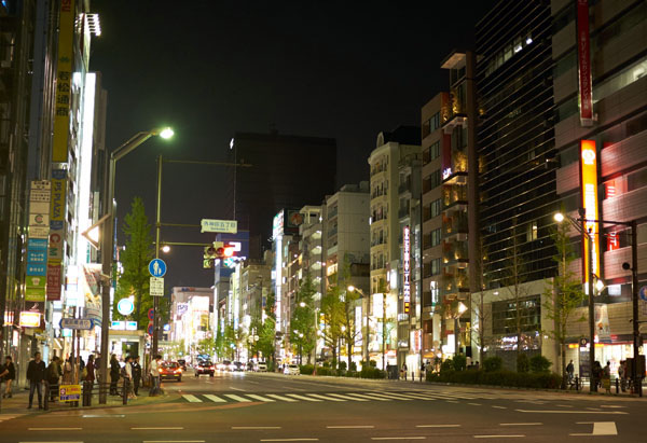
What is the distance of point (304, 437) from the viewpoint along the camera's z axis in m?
16.9

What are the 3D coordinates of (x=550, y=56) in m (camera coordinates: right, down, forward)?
(18.03, -13.11, 64.81)

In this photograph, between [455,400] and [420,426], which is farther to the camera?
[455,400]

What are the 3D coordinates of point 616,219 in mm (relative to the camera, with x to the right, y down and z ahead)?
(19970, -147, 55656)

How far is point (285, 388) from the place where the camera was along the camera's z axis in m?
45.9

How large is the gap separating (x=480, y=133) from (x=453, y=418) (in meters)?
57.2

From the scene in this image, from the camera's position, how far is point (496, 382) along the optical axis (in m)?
51.2

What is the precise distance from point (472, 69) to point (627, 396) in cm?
4668

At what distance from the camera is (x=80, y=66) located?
7212 cm

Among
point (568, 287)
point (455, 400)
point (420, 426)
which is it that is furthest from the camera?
point (568, 287)

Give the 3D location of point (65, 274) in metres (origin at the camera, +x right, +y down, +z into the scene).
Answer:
(-20.24, 4.14, 63.94)

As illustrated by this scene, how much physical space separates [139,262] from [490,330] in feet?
101

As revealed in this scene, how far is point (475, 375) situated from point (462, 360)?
4.60m

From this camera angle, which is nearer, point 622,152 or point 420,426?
point 420,426

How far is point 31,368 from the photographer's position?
2819cm

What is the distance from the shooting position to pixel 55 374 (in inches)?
1229

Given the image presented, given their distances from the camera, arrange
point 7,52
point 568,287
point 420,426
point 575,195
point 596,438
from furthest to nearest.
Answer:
1. point 575,195
2. point 568,287
3. point 7,52
4. point 420,426
5. point 596,438

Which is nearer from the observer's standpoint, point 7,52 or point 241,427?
point 241,427

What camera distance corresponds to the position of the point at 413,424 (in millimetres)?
20234

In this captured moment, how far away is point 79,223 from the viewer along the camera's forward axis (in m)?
76.2

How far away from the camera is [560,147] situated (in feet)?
205

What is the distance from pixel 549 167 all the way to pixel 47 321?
1534 inches

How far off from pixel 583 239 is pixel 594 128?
9838mm
